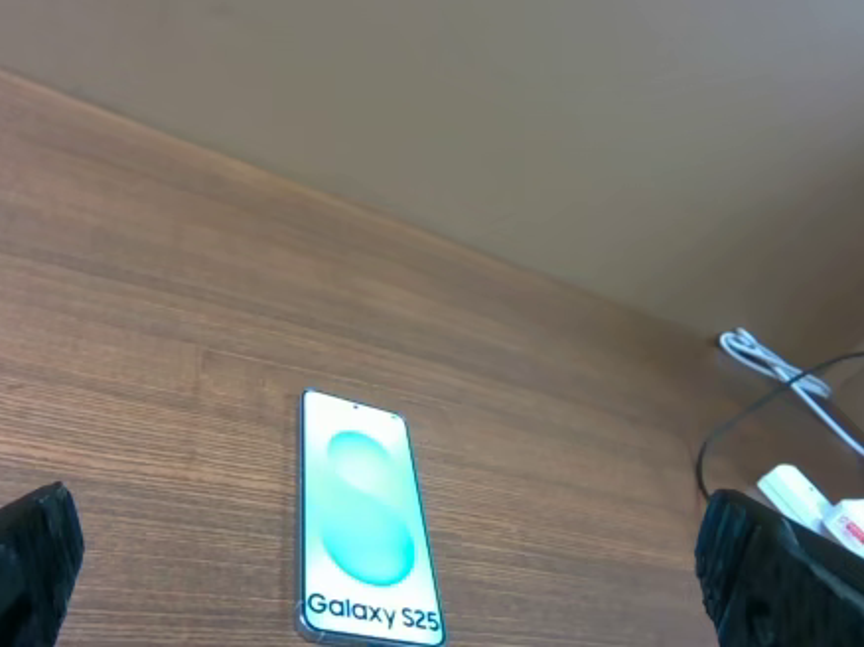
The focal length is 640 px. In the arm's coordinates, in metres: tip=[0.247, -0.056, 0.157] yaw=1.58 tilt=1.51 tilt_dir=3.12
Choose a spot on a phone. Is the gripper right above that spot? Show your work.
Phone: pixel (369, 604)
Spot straight below the gripper: below the image
Error right in the image ≈ 0.076 m
Error up in the image ≈ 0.110 m
Image right, in the arm's axes = (cos(yaw), sin(yaw)) = (cos(1.58), sin(1.58)) = (-0.009, 1.000)
Image up, in the arm's axes = (-sin(yaw), cos(yaw)) = (-1.000, -0.009)
Move = error right * image right + error up * image up = 0.076 * (-0.009, 1.000) + 0.110 * (-1.000, -0.009) = (-0.111, 0.075) m
Target = tip + move = (0.247, -0.056) + (-0.111, 0.075) = (0.136, 0.019) m
Length of the move = sqrt((-0.111)^2 + 0.075^2) = 0.134 m
Lined up (within 0.02 m)? 0.134 >= 0.02, so no
